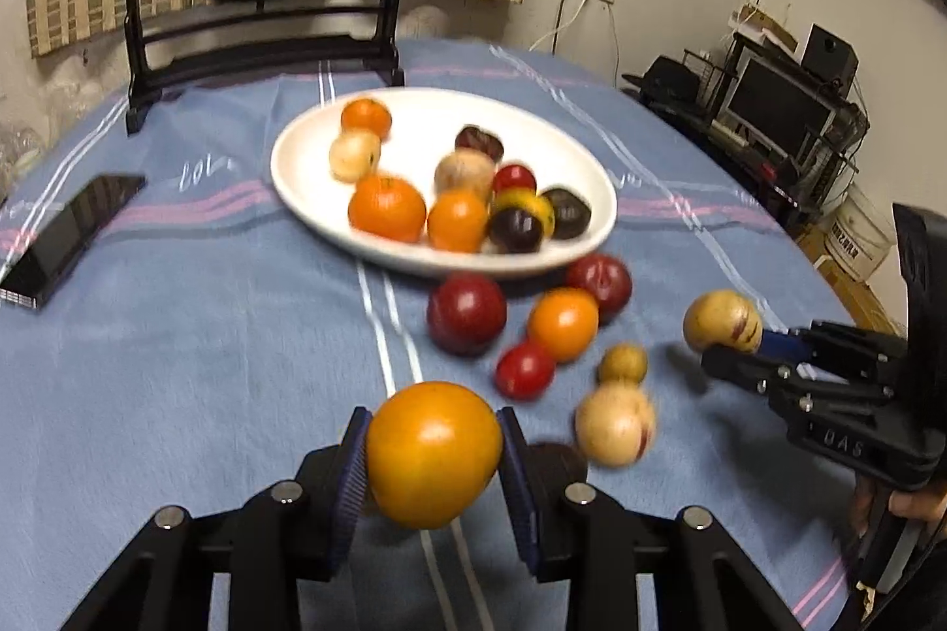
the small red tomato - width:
0.030m.
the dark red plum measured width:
0.037m.
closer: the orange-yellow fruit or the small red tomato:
The orange-yellow fruit.
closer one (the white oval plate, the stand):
The white oval plate.
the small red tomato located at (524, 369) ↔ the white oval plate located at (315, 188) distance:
0.190m.
